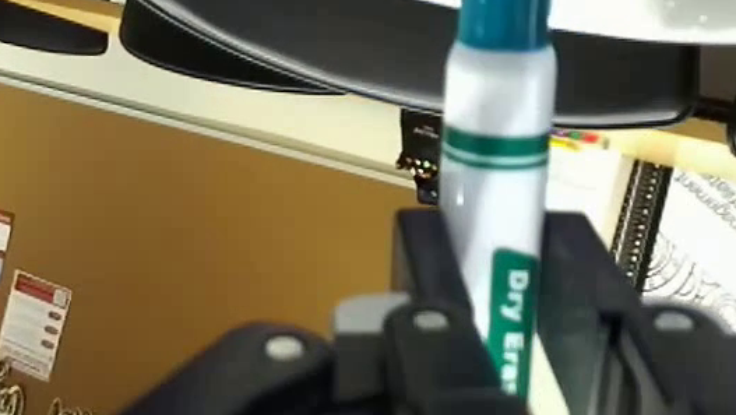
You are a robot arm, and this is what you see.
What depth would a depth sensor at the camera report for the marker at pixel (x=499, y=91) in centimeters? Round it. Write "not visible" for anything that's not in the picture.
Answer: 16 centimetres
Which is farther out, the spot at (x=606, y=273) or the spot at (x=242, y=316)?
Answer: the spot at (x=242, y=316)
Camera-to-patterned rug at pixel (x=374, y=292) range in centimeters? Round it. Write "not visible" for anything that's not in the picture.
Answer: not visible
